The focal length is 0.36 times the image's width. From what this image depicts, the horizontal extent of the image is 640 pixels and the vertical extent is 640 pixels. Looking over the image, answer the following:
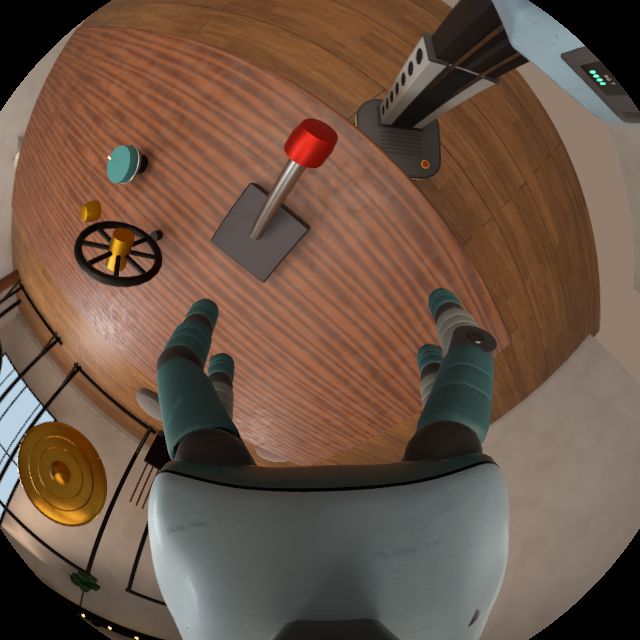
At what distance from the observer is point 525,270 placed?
52.48 inches

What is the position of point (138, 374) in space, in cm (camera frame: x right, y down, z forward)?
(-220.9, 66.3, 213.9)

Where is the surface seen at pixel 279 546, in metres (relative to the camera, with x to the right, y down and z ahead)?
(-0.005, 0.030, 0.020)

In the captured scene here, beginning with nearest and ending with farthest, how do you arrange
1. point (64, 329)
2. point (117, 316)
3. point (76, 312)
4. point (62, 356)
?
point (117, 316) < point (76, 312) < point (64, 329) < point (62, 356)

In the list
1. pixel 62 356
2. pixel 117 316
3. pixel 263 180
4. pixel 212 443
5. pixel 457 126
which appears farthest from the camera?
pixel 62 356

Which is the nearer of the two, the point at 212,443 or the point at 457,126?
the point at 212,443

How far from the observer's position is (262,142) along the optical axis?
18.76 inches

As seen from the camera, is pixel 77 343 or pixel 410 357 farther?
pixel 77 343

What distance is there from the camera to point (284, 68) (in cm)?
78.4

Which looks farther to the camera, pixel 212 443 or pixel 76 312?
pixel 76 312

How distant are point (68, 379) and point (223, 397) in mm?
4473

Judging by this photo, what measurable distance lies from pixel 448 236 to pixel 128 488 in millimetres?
5592

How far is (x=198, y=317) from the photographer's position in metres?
0.097

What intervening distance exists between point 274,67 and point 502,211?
1802 mm

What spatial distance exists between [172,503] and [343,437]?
1.213 metres

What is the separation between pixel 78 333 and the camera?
192.5cm

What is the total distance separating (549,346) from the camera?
5.552 feet

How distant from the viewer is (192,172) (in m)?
0.510

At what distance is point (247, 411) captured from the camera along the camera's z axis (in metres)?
1.008

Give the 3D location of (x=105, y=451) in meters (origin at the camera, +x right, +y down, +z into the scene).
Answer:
(-4.162, 2.552, 2.530)

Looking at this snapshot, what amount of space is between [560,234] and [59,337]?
21.533 feet

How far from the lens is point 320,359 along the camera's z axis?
0.821 meters

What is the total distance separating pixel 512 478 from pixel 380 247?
3.185 m
